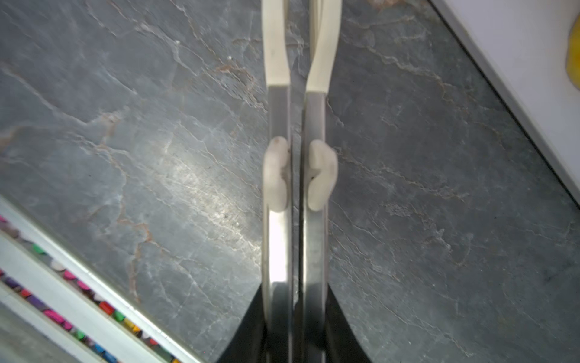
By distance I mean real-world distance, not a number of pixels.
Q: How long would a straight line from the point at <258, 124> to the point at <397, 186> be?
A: 11.0 cm
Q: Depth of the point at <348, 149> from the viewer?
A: 14.7 cm
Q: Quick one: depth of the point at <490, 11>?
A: 13.9 cm
